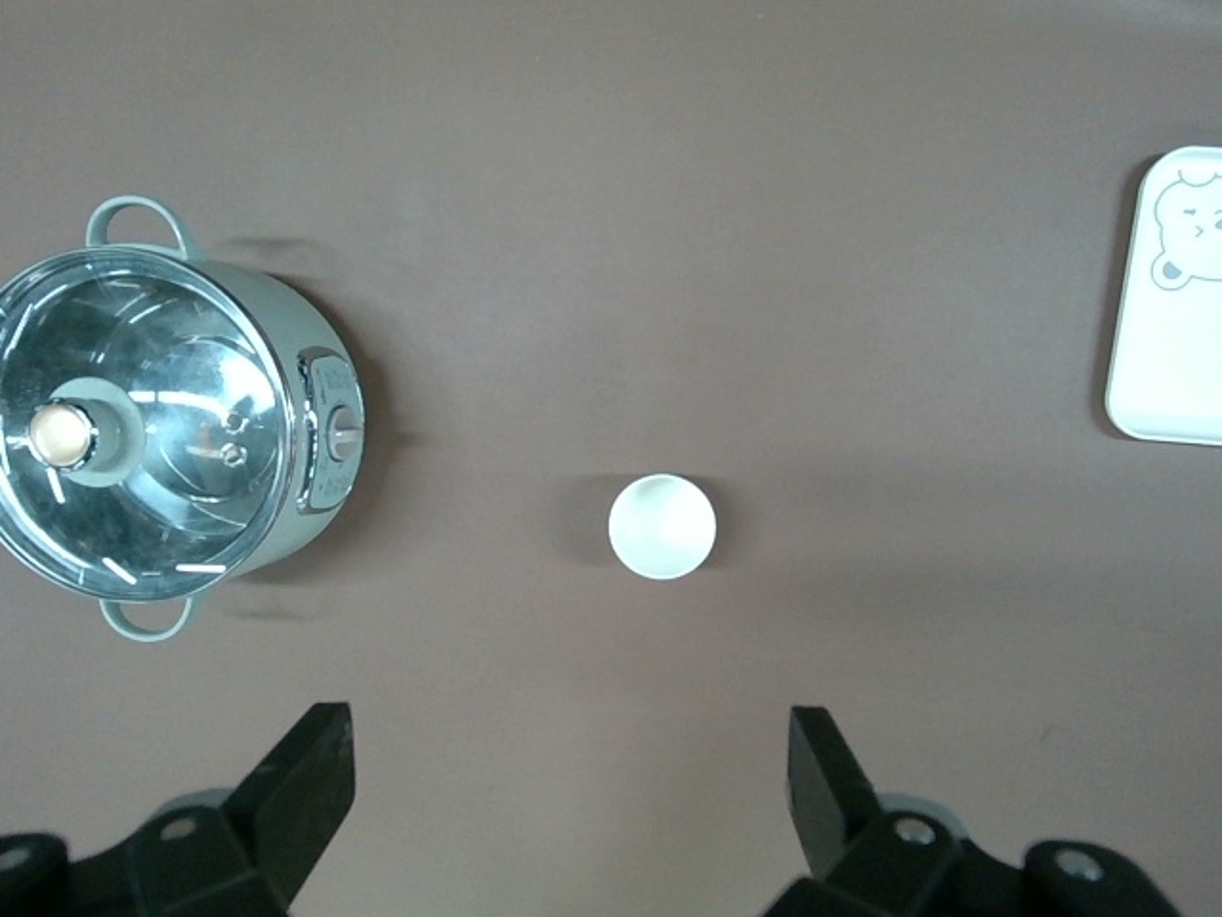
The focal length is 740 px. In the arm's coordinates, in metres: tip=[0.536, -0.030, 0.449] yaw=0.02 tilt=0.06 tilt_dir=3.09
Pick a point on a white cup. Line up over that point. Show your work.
White cup: at (663, 524)
Spot straight below the gripper: (634, 508)
Error right in the image ~ 0.021 m
Error up in the image ~ -0.011 m
Image right, in the arm's axes = (cos(yaw), sin(yaw)) = (cos(0.02), sin(0.02)) = (1.000, 0.020)
Image up, in the arm's axes = (-sin(yaw), cos(yaw)) = (-0.020, 1.000)
Move = error right * image right + error up * image up = 0.021 * (1.000, 0.020) + (-0.011) * (-0.020, 1.000) = (0.021, -0.011) m
Target = tip + move = (0.536, -0.030) + (0.021, -0.011) = (0.557, -0.041) m
Distance to move = sqrt(0.021**2 + (-0.011)**2) = 0.024 m
Lined up before moving (within 0.02 m)? 0.024 >= 0.02, so no
